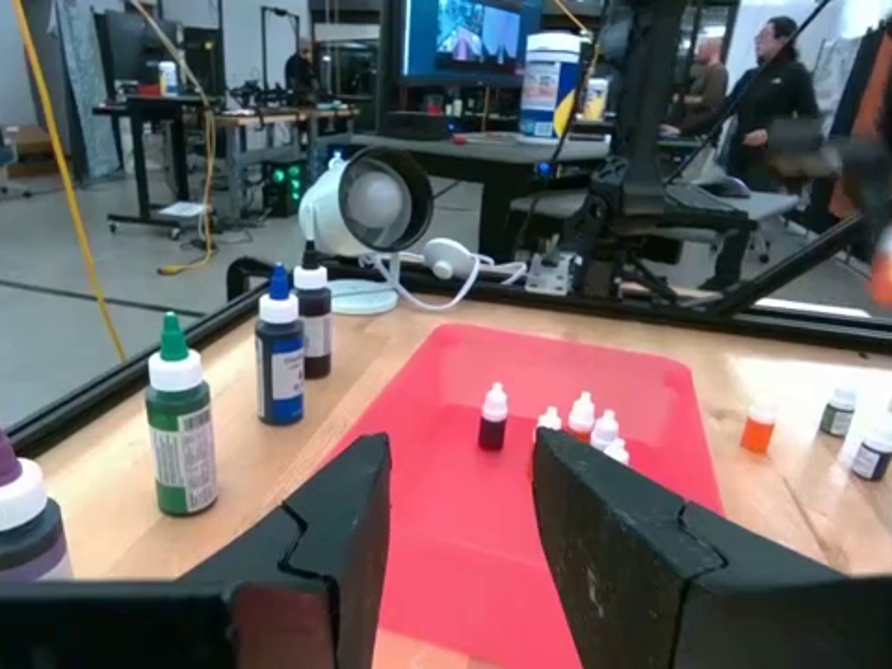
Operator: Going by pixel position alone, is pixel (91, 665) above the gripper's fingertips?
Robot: No
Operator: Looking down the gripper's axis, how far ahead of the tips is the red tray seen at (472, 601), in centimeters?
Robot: 11.2
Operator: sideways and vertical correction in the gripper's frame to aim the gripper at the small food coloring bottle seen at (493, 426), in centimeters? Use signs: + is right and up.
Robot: 5.3, -14.4
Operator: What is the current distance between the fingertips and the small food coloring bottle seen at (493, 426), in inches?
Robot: 12.6
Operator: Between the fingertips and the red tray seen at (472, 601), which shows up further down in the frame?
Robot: The red tray seen at (472, 601)
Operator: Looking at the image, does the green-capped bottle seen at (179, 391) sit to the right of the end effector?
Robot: No
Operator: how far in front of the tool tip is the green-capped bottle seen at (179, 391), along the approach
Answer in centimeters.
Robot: 19.4
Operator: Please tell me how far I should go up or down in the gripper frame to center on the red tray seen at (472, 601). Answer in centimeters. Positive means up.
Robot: -14.1
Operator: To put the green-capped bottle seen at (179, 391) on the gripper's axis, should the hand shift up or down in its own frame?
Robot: down
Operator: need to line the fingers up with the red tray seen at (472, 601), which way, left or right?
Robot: right
